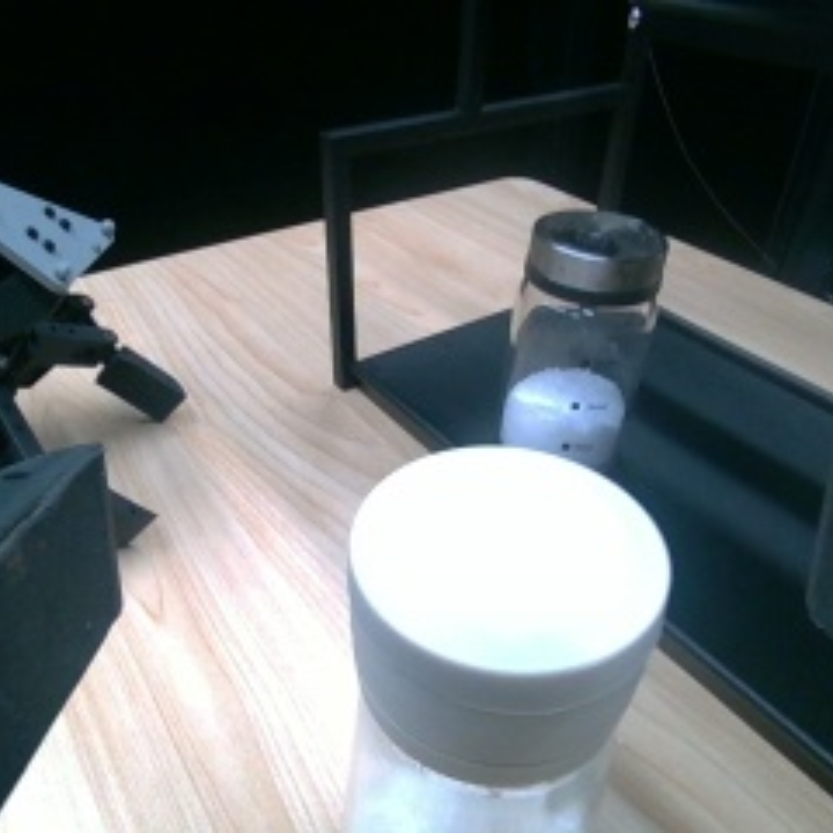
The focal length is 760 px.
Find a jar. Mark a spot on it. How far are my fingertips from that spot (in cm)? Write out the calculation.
Where the fingertips would meet: pixel (446, 475), depth ≈ 11.2 cm
Jar: pixel (584, 310), depth ≈ 27.6 cm
Forward = object depth - fingertip depth = 27.6 - 11.2 = 16.4 cm
Right of the fingertips ≈ 6.4 cm
Down from the fingertips ≈ -4.8 cm
Total distance = √(forward² + right² + down²) = √(16.4² + 6.4² + (-4.8)²) = 18.2 cm
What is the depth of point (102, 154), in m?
0.740
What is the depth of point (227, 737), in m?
0.232
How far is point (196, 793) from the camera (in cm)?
21.8
